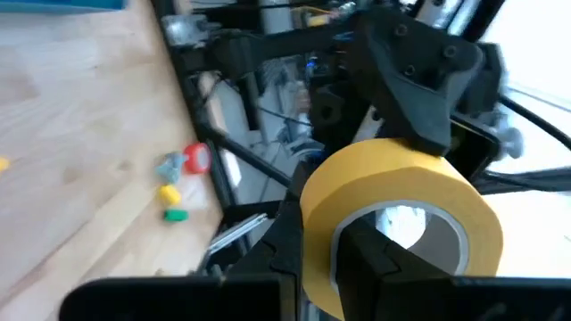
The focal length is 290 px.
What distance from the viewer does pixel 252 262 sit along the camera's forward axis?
0.06 metres

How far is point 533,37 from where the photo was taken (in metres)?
2.52

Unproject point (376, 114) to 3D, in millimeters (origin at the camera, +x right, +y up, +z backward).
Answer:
(50, 28, -163)

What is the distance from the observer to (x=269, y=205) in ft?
2.26

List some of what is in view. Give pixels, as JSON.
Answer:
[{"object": "ring wall", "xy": [318, 226]}]

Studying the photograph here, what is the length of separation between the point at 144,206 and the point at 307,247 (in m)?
0.41

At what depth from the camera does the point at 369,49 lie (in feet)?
0.40

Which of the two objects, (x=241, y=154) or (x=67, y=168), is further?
(x=241, y=154)

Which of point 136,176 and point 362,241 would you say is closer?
point 362,241

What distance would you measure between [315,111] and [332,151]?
0.03 metres

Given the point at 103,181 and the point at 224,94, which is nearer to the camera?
the point at 103,181

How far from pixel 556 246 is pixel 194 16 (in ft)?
10.47

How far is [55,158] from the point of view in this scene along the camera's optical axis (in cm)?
30.2

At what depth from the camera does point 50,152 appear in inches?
11.70

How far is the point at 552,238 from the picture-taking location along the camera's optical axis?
240.8 cm

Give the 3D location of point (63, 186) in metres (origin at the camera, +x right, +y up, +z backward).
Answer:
(-0.240, -0.025, -0.307)

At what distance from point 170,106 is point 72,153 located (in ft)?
0.76

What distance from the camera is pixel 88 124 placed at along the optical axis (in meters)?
0.35
